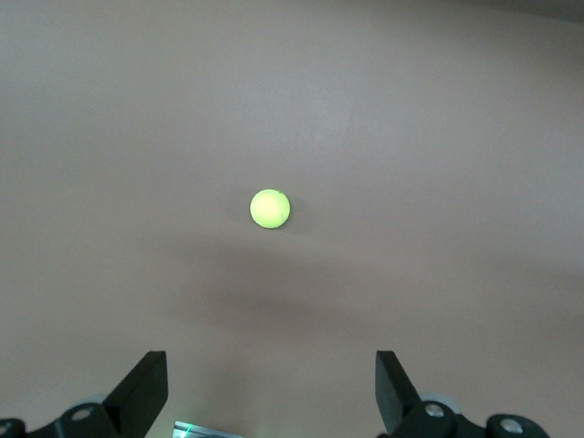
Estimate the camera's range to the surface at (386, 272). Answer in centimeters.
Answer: 63.3 cm
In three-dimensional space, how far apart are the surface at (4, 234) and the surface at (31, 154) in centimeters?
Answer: 15.9 cm
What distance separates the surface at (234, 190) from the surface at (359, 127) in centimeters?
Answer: 24.1 cm
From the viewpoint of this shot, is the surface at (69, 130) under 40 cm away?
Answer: No
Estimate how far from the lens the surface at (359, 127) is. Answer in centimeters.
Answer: 60.0 cm
